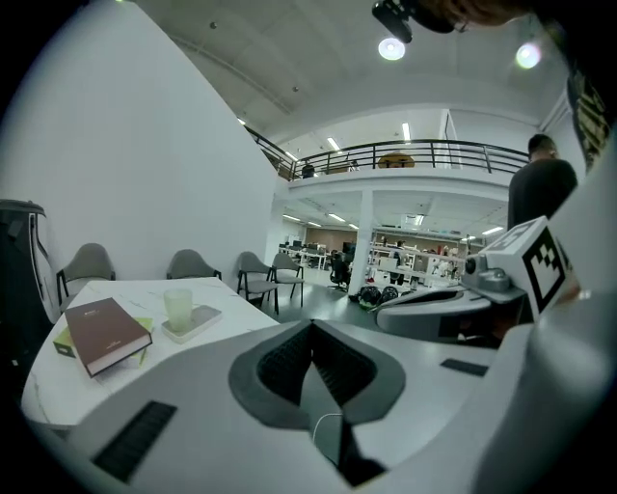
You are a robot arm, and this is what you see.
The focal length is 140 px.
> Tell me how far into the scene point (306, 222) sits, measured from the camera. Answer in meters. Round it.
6.4 m
> Tell me how far into the scene point (299, 127) sits, measured from the camera. Answer in meters. Round it.
4.6 m
> Tell me how far into the scene point (293, 244) sits, measured from the camera. Answer in meters. Round it.
6.6 m
> Tell me how far into the scene point (317, 195) sits, measured from the camera. Answer in meters. Round it.
3.9 m
